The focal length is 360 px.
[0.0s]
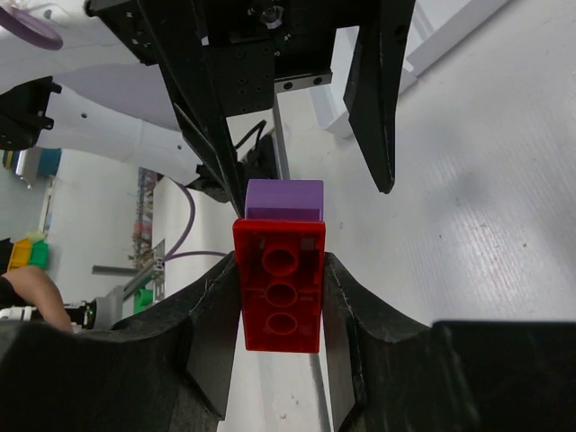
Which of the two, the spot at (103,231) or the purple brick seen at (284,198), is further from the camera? spot at (103,231)
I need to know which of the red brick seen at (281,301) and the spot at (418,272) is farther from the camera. spot at (418,272)
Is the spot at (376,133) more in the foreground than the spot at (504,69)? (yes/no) yes
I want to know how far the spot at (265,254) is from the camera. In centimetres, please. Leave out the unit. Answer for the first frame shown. 13
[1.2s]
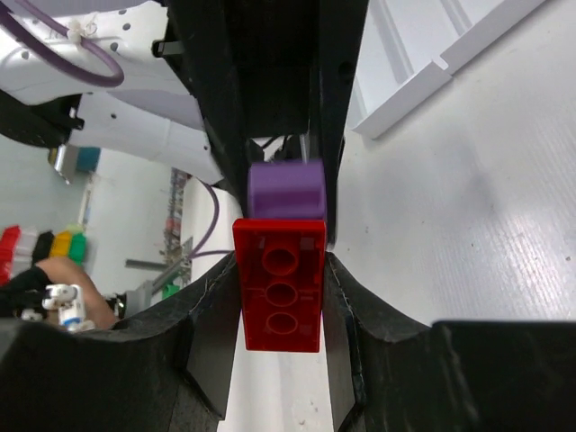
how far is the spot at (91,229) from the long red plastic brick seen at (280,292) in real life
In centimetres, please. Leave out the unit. 252
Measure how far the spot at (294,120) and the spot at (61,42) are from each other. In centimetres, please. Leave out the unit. 24
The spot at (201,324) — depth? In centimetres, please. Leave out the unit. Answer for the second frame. 8
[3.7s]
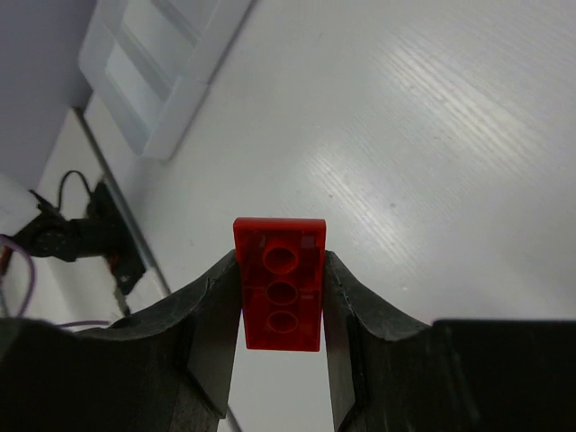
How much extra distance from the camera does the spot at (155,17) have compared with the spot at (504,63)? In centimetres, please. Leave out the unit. 26
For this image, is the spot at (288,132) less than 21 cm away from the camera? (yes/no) no
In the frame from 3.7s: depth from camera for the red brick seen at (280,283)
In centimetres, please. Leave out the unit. 13
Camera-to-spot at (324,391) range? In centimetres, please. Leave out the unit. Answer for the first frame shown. 45
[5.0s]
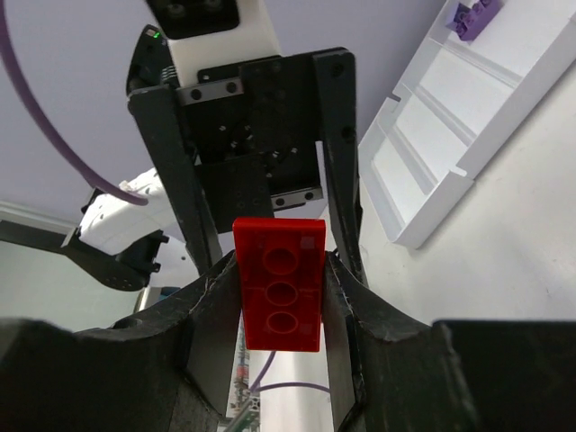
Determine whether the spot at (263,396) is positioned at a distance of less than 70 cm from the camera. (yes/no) no
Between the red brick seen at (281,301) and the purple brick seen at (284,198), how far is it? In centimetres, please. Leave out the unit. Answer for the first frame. 4
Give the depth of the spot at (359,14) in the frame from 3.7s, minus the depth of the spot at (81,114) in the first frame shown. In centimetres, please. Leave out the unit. -9
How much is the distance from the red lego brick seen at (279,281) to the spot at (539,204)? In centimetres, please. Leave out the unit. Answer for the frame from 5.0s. 34
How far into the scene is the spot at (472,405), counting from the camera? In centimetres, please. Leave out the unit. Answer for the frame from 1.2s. 3
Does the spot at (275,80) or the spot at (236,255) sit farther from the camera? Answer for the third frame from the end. spot at (275,80)
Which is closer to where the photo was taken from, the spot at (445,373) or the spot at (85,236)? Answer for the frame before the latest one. spot at (445,373)
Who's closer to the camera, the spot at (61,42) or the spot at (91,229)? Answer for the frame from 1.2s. spot at (61,42)
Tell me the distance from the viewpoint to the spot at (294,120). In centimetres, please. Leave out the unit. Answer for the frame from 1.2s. 20
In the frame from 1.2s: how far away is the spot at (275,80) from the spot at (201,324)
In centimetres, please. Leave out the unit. 13
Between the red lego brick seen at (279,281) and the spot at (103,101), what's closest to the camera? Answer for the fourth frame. red lego brick seen at (279,281)
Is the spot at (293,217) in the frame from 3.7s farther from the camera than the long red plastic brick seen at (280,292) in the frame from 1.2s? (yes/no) yes
